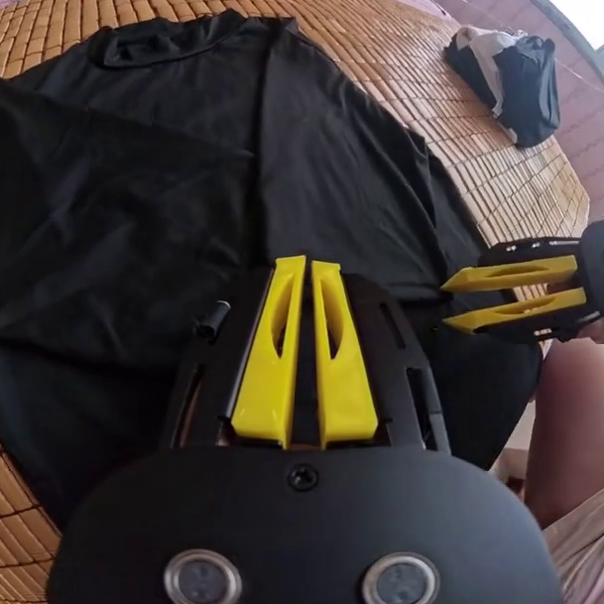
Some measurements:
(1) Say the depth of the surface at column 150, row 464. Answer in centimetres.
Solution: ~5.2 cm
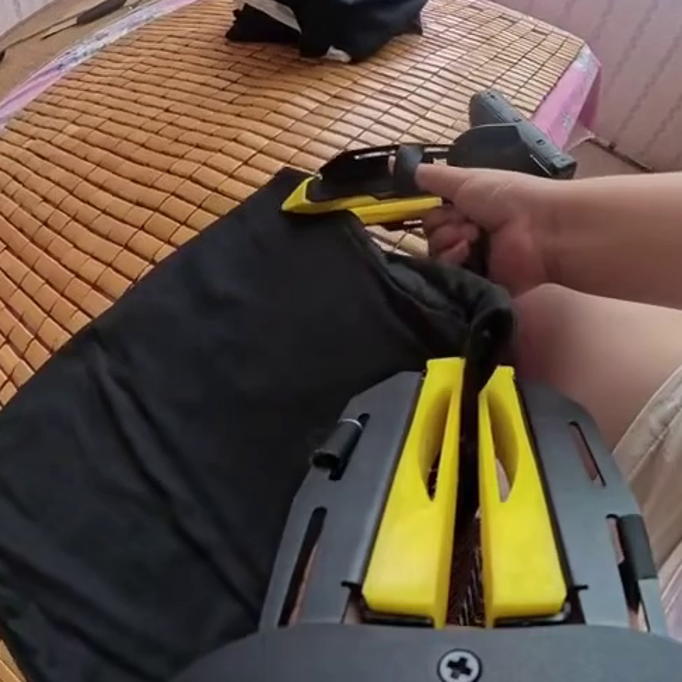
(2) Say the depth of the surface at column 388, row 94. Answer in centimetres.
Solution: ~48.6 cm
